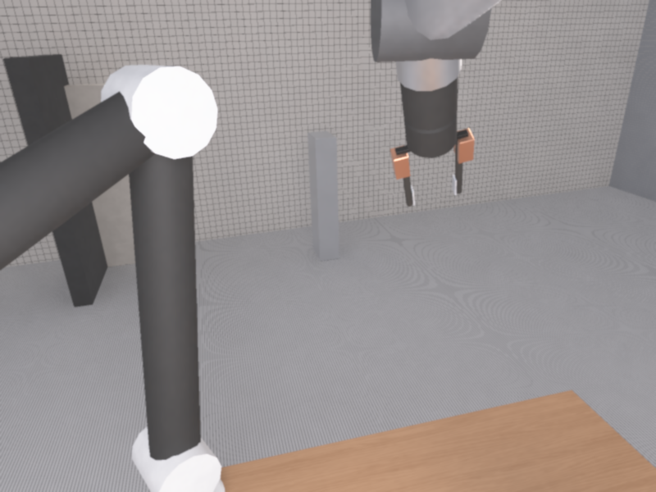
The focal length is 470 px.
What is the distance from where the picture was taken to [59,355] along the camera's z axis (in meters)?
2.013

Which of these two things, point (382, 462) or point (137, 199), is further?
point (382, 462)

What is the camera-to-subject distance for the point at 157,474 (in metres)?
0.548

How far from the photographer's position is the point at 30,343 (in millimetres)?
2097

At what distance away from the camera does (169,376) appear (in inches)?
20.41

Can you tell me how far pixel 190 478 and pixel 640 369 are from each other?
1868 millimetres

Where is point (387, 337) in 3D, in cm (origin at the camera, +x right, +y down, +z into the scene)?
(25.9, 39.9, 206.3)

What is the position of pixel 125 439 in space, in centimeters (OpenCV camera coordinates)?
(-67.4, 64.4, 157.6)

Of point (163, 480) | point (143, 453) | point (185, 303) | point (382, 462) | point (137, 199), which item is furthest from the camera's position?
point (382, 462)

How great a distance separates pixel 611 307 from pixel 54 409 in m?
2.406

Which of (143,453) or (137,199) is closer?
(137,199)

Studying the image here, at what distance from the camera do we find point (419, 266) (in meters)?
2.679

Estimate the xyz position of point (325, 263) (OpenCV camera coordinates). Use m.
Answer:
(-0.017, 0.103, 2.754)

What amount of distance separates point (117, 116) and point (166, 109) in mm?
41

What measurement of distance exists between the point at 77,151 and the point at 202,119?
4.51 inches

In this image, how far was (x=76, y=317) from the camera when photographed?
7.506 feet

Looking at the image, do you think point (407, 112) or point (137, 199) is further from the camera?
point (407, 112)

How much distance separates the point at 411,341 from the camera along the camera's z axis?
2.030 meters

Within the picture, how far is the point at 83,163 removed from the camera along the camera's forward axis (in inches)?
14.54

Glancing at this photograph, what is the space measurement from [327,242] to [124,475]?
1.609 metres

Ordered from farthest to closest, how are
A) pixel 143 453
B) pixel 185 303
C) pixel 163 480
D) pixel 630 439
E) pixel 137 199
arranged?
1. pixel 630 439
2. pixel 143 453
3. pixel 163 480
4. pixel 185 303
5. pixel 137 199

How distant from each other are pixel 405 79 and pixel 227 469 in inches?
23.47

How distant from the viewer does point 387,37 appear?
44.5 centimetres
